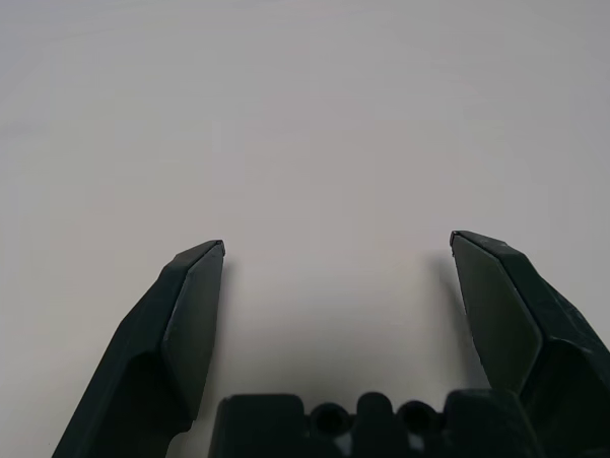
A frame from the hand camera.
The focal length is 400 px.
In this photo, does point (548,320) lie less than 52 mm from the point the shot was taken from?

no

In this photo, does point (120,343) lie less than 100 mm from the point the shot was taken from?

yes

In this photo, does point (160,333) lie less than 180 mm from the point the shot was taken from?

yes

